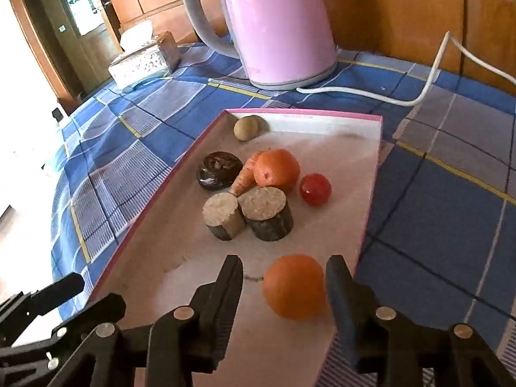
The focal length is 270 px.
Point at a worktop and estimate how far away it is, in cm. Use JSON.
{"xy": [442, 200], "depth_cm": 20.4}
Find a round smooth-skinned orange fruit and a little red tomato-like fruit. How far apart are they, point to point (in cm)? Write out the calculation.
Round smooth-skinned orange fruit: at (295, 285), depth ≈ 14.3 cm
Little red tomato-like fruit: at (315, 188), depth ≈ 20.9 cm
Difference across the image ≈ 5.7 cm
Depth difference = 20.9 - 14.3 = 6.6 cm
Distance = √(difference across the image² + depth difference²) = √(5.7² + 6.6²) = 8.7 cm
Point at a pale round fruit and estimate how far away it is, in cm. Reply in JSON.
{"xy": [245, 127], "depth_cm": 28.9}
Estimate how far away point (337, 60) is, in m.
0.40
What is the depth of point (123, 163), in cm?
35.1
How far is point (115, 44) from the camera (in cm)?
149.6
